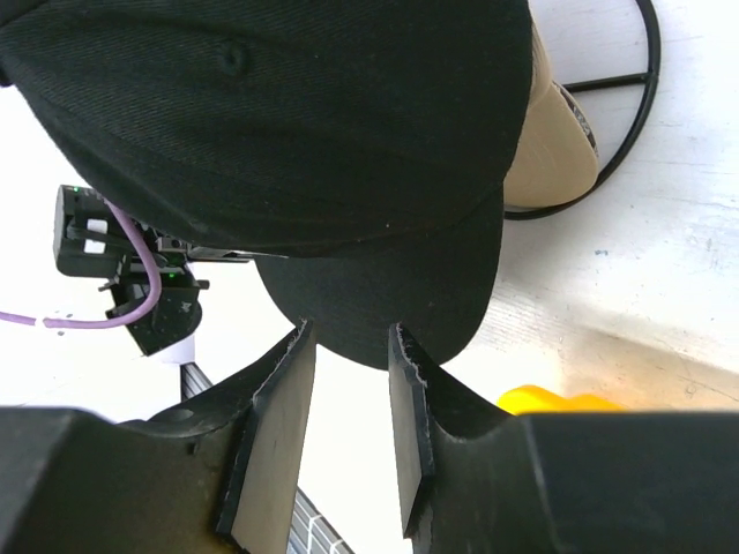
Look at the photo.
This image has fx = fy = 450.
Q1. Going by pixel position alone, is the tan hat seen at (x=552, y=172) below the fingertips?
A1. No.

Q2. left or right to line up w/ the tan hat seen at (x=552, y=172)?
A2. Right.

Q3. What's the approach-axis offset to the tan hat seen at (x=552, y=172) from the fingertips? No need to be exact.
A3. 10 cm.

